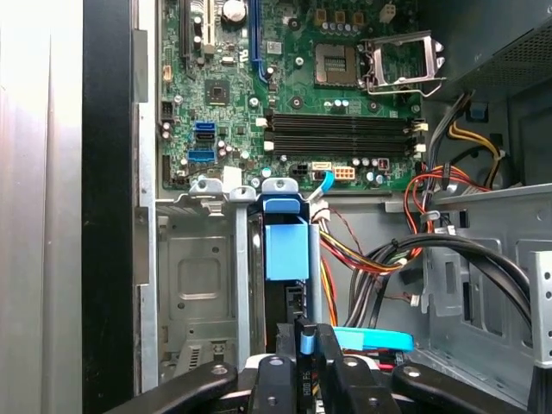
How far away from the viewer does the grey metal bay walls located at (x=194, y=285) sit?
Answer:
Approximately 12.3 inches
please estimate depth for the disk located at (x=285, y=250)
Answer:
Approximately 6.6 inches
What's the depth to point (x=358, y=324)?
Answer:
Approximately 10.5 inches
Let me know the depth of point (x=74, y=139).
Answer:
Approximately 12.1 inches
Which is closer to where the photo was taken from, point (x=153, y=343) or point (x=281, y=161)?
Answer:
Point (x=153, y=343)
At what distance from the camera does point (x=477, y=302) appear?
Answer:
Approximately 13.2 inches
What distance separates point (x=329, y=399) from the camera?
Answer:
Approximately 4.5 inches
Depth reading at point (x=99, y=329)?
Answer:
Approximately 5.3 inches
